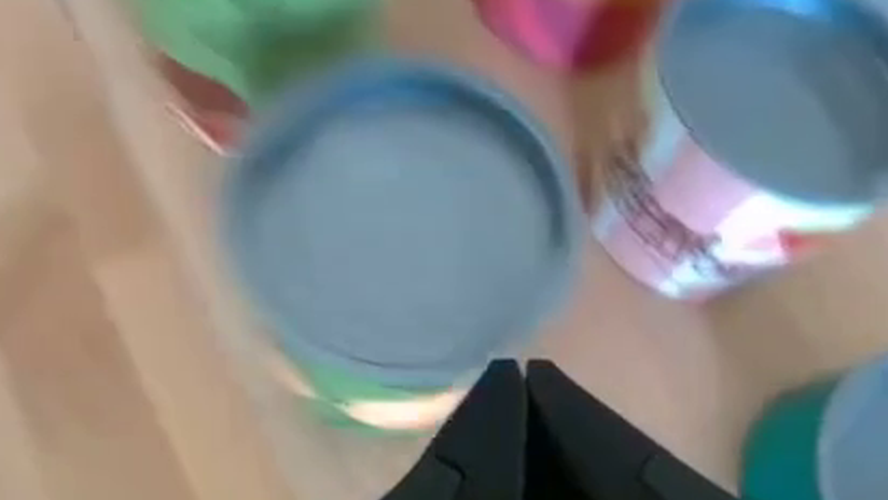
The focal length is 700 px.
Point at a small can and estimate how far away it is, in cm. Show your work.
Location: (401, 218)
Endpoints: (275, 341), (518, 105)
Apparent span = √((518 − 275)² + (341 − 105)²) = 339 px
Real span ≈ 6.4 cm
Depth = focal length × real span / apparent span = 700 × 6.4 / 339 = 13.2 cm
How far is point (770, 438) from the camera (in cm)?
17.0
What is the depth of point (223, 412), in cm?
30.3
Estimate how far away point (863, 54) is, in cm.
16.4
